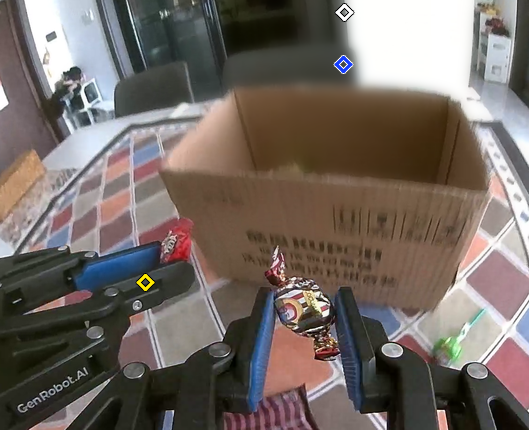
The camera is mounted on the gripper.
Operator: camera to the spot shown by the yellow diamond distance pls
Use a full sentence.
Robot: The spot shown by the yellow diamond appears at a camera distance of 12.0 cm.
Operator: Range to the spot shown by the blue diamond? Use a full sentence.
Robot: As far as I can tell, the spot shown by the blue diamond is 61.6 cm from the camera.
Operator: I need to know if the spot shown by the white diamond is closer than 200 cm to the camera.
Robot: yep
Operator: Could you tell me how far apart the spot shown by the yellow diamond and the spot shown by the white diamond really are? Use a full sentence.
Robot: Measured point to point, the spot shown by the yellow diamond and the spot shown by the white diamond are 137.0 cm apart.
